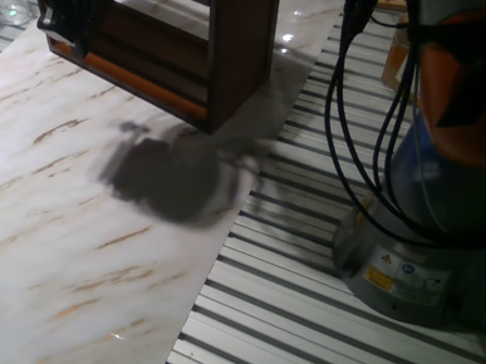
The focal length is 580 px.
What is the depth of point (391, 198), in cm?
69.3
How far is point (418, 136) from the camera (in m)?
0.55
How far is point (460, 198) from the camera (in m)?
0.65
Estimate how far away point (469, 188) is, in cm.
54.3
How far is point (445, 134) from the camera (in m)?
0.52
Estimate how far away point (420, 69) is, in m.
0.52
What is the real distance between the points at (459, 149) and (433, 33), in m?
0.11
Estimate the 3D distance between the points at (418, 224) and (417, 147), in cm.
14.5
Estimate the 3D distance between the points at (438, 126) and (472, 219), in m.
0.20
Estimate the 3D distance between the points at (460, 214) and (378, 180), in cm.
10.1
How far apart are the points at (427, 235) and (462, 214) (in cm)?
4.5
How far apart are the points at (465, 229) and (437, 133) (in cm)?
19.2
